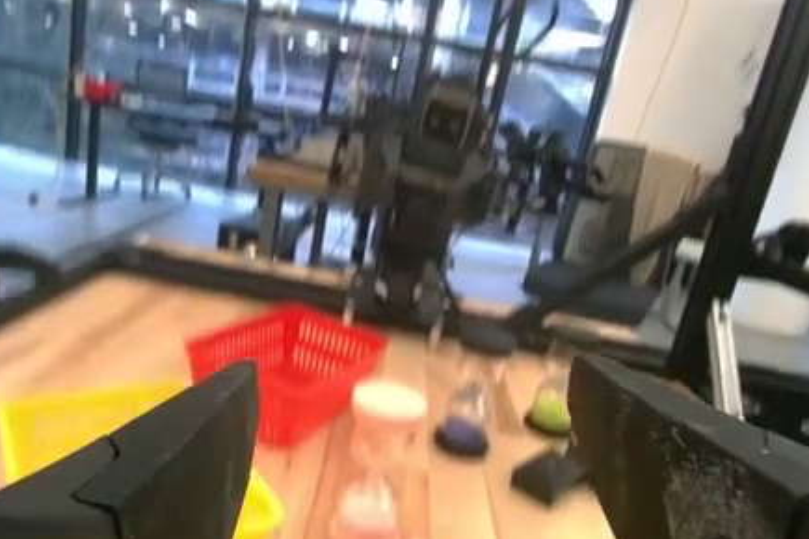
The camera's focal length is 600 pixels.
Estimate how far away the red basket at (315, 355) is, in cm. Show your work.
Real span: about 11.7 cm
Edges: (248, 322), (344, 408)
Span in the image = sqrt((344 - 248)^2 + (408 - 322)^2) = 129 px
Distance = focal length * real span / span in the image = 600 * 11.7 / 129 = 54.4 cm
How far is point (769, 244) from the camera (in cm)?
91.4
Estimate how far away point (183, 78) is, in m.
4.559
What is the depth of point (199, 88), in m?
4.568
